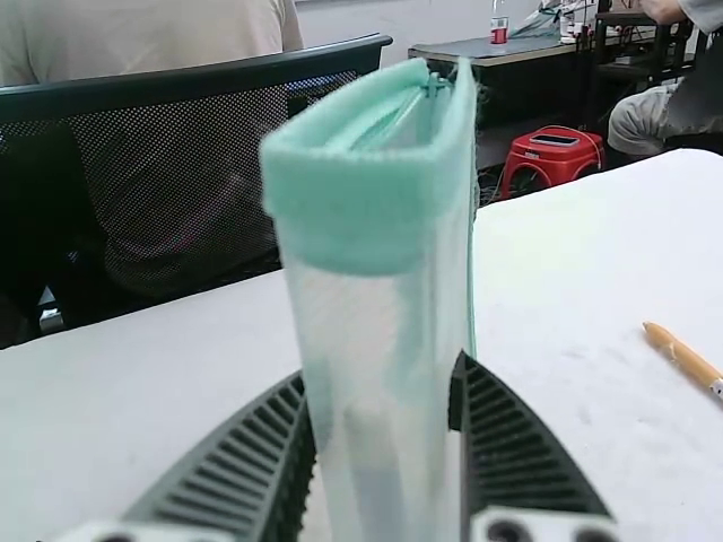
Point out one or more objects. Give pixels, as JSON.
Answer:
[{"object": "pouch", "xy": [364, 208]}]

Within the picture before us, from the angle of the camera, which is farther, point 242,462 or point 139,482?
point 139,482

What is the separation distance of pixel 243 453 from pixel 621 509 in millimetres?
250

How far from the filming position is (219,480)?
0.295ft

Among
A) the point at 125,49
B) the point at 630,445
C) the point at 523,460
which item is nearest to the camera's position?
the point at 523,460

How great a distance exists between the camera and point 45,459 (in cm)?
33.6

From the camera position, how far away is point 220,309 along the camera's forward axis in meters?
0.454

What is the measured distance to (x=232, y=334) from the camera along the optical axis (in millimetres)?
415

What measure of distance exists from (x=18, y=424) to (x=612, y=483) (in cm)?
39.9

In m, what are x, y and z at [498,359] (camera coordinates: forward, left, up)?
(0.381, -0.100, -0.068)

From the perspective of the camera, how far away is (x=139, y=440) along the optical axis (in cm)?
33.3

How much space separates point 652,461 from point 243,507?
0.931ft

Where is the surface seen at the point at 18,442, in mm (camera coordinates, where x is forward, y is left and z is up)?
(355, 241, -122)

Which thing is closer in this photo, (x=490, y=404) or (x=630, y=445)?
(x=490, y=404)

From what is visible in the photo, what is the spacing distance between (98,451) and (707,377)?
0.396m

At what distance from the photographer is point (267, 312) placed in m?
0.435

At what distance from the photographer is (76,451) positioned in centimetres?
33.7

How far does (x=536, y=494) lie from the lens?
8.4cm
